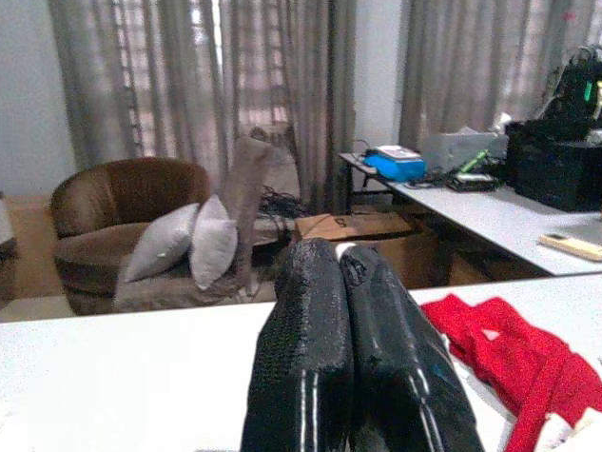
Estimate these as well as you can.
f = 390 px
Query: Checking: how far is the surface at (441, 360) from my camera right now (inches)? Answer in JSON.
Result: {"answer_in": 2.4}
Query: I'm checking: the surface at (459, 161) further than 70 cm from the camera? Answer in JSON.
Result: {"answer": true}
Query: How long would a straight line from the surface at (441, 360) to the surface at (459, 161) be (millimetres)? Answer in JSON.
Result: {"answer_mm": 1433}
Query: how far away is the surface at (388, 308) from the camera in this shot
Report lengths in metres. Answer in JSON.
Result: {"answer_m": 0.067}
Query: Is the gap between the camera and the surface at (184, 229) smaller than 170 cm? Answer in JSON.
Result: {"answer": true}
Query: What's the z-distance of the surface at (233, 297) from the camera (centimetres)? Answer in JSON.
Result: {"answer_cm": 126.4}
